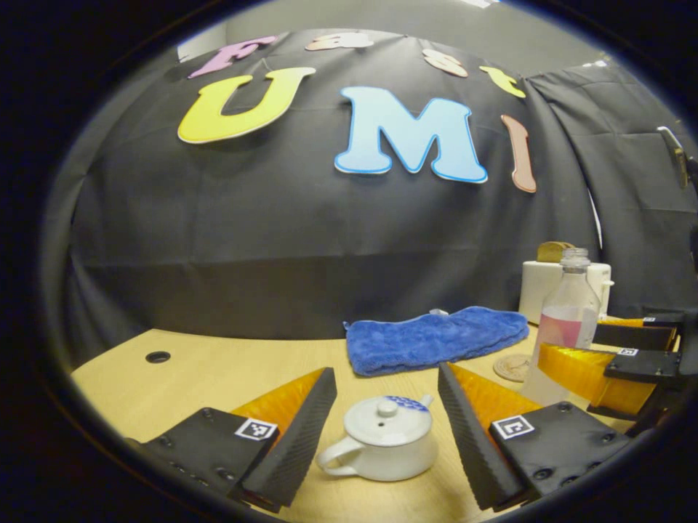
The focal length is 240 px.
> I need the actual distance from the surface at (x=206, y=226) to the surface at (x=456, y=378), not the on-screen one.
(A) 88.4 centimetres (B) 15.0 centimetres (C) 27.1 centimetres (D) 48.9 centimetres
(D) 48.9 centimetres
> Looking at this photo, what's the depth of the surface at (x=384, y=163)?
(A) 26.3 centimetres (B) 45.1 centimetres
(B) 45.1 centimetres
> How far away does the surface at (x=456, y=378) sit from the point where this was shot?
(A) 5.5 centimetres (B) 10.7 centimetres
(B) 10.7 centimetres
> From this vantage point, how far off is the surface at (x=414, y=142)?
(A) 23.4 centimetres (B) 45.6 centimetres
(B) 45.6 centimetres
> Relative to the camera, is the surface at (x=211, y=324) nearer than the surface at (x=518, y=376)?
(A) Yes (B) No
(B) No
> How far is it from the surface at (x=211, y=324) over to the surface at (x=414, y=142)?
(A) 99.8 centimetres (B) 64.0 centimetres (C) 41.0 centimetres (D) 155.6 centimetres
(B) 64.0 centimetres
> how about the surface at (x=206, y=226), is it farther than 60 centimetres from the camera
(A) No (B) Yes
(A) No
> Length of the straight line joining the surface at (x=518, y=376) and the surface at (x=254, y=237)?
(A) 51.0 centimetres (B) 12.9 centimetres (C) 25.6 centimetres
(A) 51.0 centimetres
